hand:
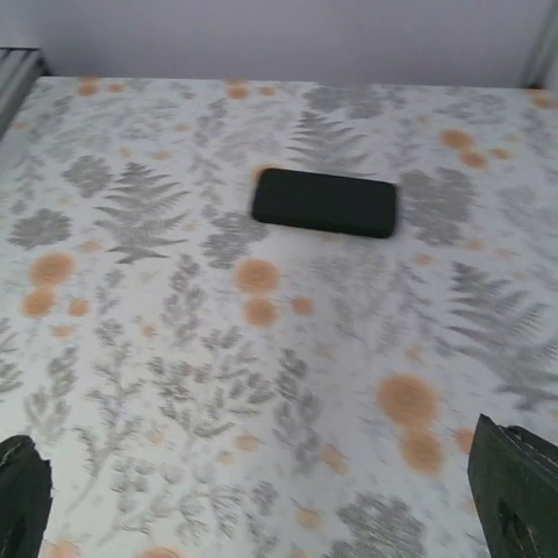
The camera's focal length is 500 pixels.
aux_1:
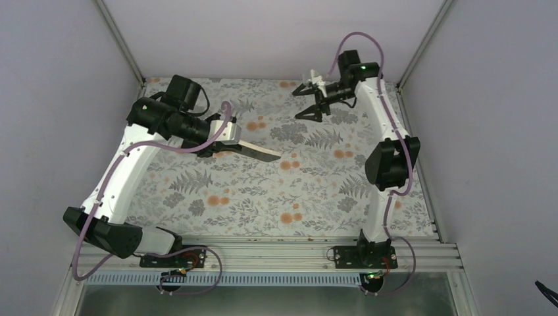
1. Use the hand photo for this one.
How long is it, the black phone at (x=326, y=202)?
About 15 centimeters.
